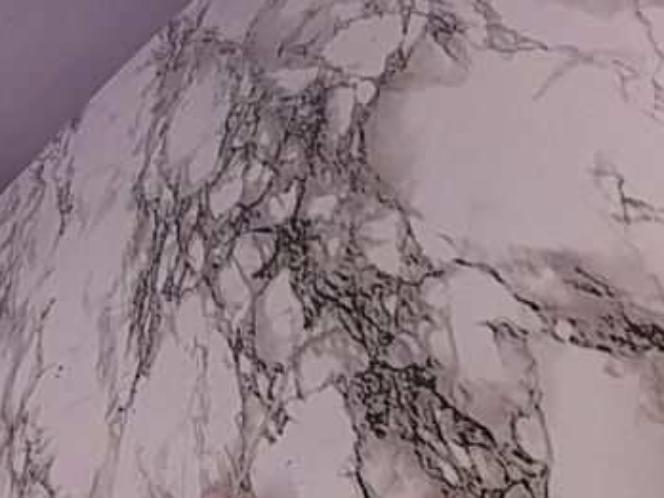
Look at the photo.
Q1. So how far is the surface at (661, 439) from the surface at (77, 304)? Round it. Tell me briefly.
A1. Approximately 12 inches.

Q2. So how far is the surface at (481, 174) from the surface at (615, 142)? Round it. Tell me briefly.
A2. Approximately 2 inches.

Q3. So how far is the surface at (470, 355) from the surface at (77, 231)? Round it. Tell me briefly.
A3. Approximately 12 inches.

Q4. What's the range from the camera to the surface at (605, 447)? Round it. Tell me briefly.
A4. Roughly 6 inches.

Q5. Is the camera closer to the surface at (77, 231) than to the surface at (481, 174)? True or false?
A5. False

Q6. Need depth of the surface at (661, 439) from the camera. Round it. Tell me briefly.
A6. 5 inches or so.

